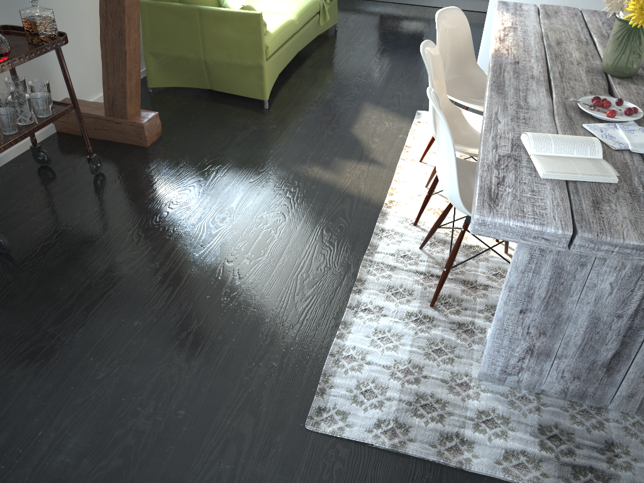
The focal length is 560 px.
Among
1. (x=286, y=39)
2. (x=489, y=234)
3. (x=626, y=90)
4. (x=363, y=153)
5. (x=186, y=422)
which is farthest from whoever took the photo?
(x=286, y=39)

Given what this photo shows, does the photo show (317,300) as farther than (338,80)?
No

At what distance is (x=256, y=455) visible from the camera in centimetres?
166

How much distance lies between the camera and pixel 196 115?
144 inches

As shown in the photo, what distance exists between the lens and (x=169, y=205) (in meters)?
2.75

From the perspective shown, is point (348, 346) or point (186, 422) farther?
point (348, 346)

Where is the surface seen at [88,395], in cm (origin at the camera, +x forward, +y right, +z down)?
(182, -76, 50)

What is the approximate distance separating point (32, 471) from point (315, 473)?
81cm

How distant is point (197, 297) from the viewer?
7.29 ft

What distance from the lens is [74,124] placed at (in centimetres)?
330

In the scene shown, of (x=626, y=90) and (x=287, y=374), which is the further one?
(x=626, y=90)

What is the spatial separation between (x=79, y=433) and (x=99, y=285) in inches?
27.9

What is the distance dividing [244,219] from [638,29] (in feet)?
5.88

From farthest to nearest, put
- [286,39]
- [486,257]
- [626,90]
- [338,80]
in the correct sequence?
[338,80], [286,39], [486,257], [626,90]

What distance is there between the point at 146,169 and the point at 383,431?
1995 mm

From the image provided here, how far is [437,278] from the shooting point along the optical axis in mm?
2363

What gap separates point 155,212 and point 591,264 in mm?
1947

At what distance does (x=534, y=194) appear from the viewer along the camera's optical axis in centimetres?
143

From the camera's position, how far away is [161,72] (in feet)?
12.7

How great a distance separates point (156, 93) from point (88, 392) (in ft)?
8.63

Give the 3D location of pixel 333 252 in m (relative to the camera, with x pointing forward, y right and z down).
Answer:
(2.50, 0.05, 0.05)

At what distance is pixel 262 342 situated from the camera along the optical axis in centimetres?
204

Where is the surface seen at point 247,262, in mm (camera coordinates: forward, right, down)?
(2413, -322, 91)
